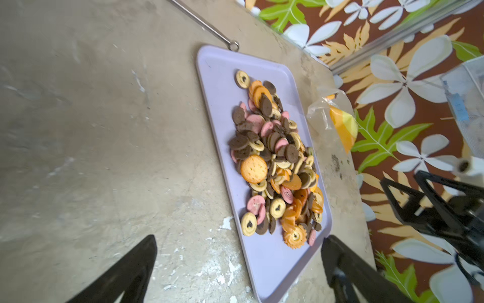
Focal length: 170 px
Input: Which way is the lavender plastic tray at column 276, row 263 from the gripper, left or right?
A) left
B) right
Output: B) right
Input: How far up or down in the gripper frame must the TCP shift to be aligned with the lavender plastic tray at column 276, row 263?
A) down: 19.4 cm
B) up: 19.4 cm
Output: A) down: 19.4 cm
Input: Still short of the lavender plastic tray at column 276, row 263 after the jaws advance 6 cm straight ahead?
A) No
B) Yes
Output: B) Yes
